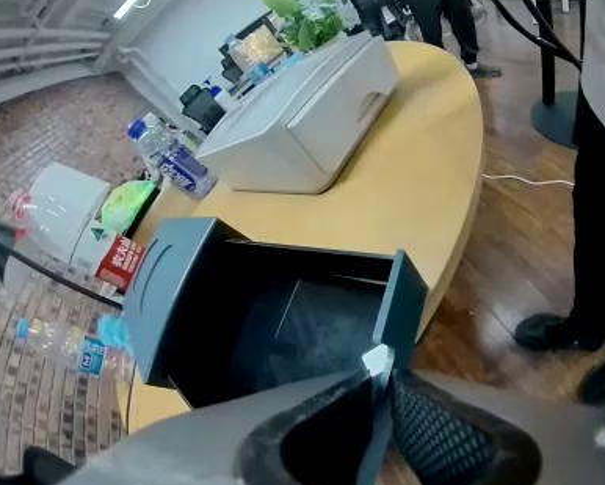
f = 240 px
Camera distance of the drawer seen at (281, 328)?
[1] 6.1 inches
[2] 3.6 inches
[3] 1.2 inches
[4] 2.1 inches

[1]

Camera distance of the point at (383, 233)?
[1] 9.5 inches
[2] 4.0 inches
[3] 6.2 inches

[3]

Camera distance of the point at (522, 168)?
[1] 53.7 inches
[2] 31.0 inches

[2]

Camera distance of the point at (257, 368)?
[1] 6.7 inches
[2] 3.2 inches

[1]

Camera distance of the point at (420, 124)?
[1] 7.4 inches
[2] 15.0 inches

[1]

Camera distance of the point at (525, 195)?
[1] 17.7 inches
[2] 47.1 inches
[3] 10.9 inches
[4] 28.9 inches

[4]

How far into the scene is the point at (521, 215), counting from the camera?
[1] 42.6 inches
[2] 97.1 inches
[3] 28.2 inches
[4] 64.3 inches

[3]

